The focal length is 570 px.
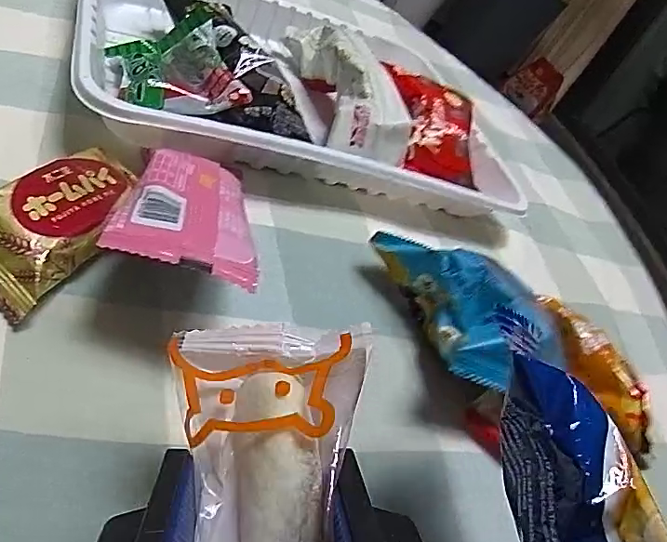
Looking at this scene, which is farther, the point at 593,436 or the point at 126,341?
the point at 126,341

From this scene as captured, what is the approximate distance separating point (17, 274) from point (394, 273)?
166mm

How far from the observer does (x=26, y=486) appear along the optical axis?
0.141m

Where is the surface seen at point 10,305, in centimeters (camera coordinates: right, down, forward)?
(-11.0, 1.0, 17.4)

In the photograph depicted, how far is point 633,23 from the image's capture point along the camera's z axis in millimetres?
2573

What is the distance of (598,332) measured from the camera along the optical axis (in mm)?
299

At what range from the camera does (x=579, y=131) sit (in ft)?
9.615

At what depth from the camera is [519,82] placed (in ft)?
8.158

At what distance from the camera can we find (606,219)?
1.678ft

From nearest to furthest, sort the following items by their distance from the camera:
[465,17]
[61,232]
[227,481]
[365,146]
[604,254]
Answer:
1. [227,481]
2. [61,232]
3. [365,146]
4. [604,254]
5. [465,17]

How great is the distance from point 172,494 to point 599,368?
25.1 centimetres

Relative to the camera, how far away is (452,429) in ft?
0.808

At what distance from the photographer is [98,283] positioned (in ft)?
0.667

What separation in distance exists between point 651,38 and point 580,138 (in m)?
0.753

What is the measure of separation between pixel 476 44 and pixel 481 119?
2153 mm

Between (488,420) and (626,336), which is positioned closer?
(488,420)

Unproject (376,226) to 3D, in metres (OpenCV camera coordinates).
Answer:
(0.024, -0.025, 0.319)

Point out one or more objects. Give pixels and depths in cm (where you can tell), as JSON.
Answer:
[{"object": "pink packet", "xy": [183, 216]}, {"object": "white tray", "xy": [462, 192], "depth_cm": 33.9}]
